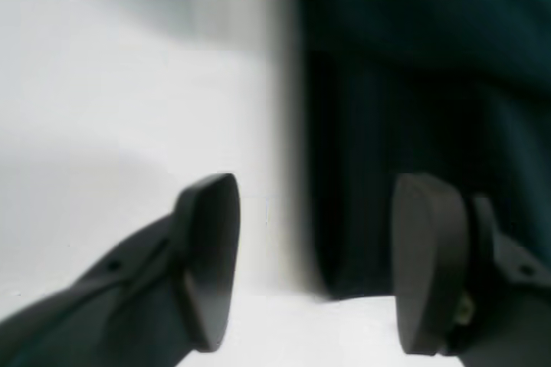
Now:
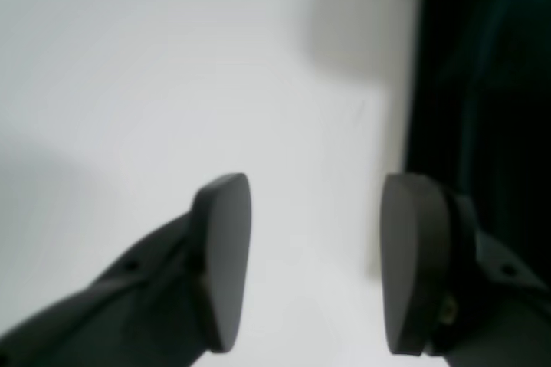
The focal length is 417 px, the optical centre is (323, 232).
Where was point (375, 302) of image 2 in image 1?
[237, 320]
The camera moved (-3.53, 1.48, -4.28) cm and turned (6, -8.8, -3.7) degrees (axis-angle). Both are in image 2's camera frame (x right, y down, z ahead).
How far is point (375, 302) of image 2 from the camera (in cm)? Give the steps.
In image 1: (237, 320)
Lens distortion: small
With the camera's turn undone = (237, 320) rotated by (-6, 8.8, 3.7) degrees = (294, 361)
Disparity in x = 294 - 375 = -81 px
Pixels from centre = 294 - 323 = -29 px
Depth = (focal length * move right - pixels from centre * move ahead) / disparity = (417 * (-3.53) - (-29) * (-4.28)) / (-81) = (-1472.01 - 124.12) / (-81) = -1596.13 / (-81) = 19.7 cm
